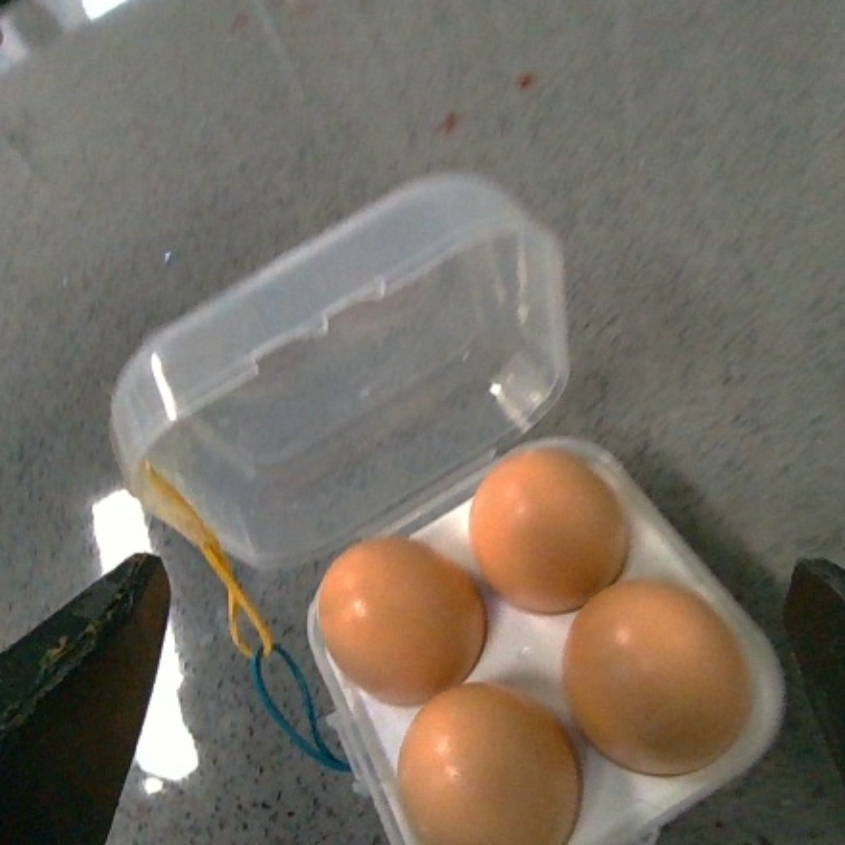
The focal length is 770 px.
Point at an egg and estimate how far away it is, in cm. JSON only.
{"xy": [490, 780], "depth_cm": 16.1}
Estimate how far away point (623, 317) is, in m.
0.29
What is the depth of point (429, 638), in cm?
19.2
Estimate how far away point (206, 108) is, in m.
0.52
